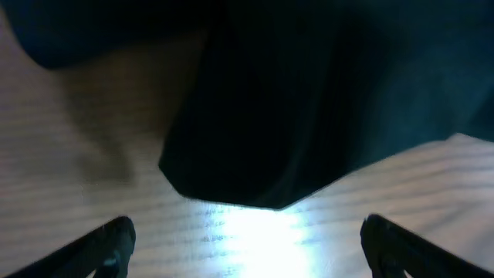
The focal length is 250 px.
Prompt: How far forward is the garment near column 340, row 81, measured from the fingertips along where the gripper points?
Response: 4.2 centimetres

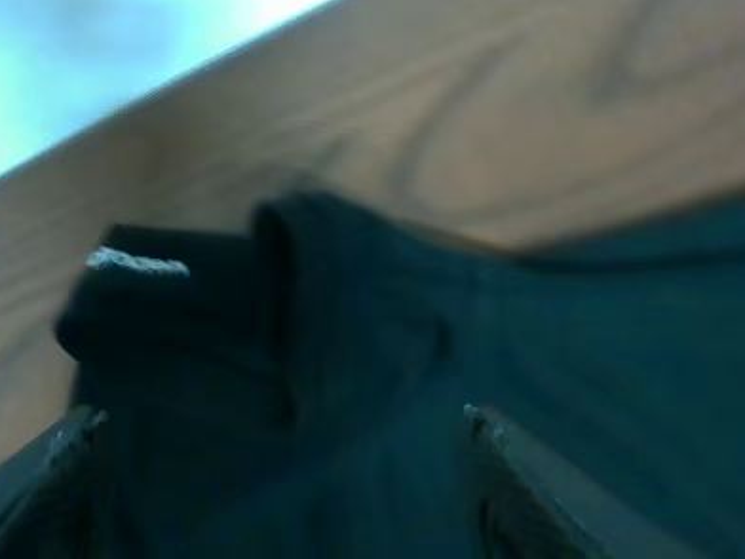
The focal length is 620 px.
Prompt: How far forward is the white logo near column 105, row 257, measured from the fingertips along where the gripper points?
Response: 13.5 centimetres

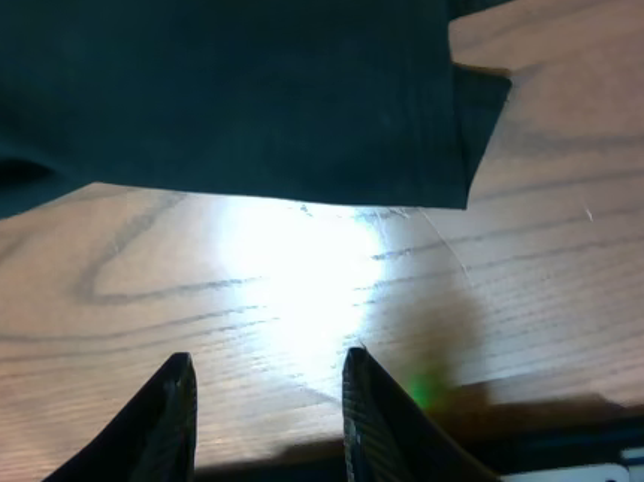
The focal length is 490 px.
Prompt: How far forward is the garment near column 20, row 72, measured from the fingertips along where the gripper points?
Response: 16.6 centimetres

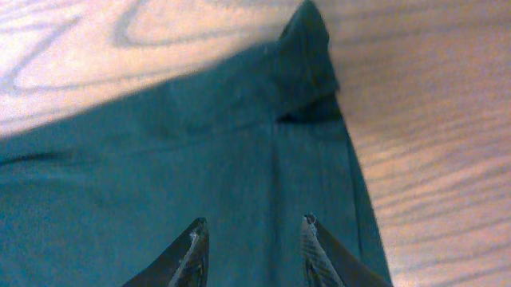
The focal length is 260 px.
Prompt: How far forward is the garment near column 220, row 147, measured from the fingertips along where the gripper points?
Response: 9.9 centimetres

